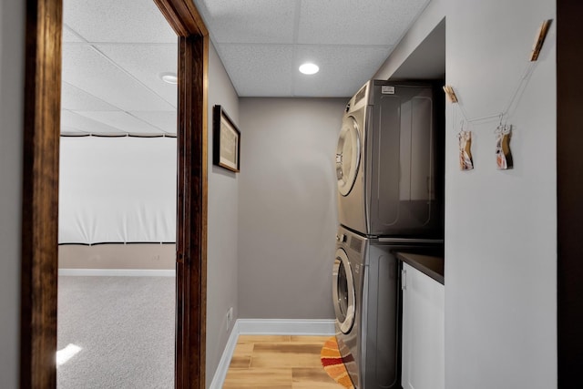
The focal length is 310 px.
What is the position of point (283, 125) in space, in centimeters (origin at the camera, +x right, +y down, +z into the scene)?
(-7, -65, 295)

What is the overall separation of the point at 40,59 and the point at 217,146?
1.37m

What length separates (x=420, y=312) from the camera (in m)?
1.64

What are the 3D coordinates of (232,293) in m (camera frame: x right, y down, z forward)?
(-0.51, 0.86, 2.70)

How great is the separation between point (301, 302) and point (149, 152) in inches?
125

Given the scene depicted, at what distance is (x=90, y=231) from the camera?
14.4ft

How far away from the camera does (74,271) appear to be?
4156 millimetres

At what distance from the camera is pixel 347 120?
7.54ft

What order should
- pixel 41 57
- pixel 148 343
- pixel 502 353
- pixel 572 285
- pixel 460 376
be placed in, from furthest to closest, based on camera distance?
pixel 148 343 → pixel 460 376 → pixel 502 353 → pixel 572 285 → pixel 41 57

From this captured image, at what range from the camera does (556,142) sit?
73 centimetres

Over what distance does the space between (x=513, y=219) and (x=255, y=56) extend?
70.0 inches

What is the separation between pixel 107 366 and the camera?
230 centimetres

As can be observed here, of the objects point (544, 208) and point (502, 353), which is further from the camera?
point (502, 353)

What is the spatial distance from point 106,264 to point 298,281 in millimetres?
3072

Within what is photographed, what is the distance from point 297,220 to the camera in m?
2.96

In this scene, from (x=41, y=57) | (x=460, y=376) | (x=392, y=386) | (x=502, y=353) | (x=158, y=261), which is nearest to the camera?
(x=41, y=57)

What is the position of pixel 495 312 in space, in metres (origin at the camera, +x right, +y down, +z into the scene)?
(0.62, 0.36, 0.95)

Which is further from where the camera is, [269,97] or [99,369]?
[269,97]

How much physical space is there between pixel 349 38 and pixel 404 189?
963 millimetres

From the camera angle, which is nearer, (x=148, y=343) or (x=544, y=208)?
(x=544, y=208)

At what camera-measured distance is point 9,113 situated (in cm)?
54

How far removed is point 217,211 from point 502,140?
162 cm

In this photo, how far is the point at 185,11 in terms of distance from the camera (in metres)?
1.42
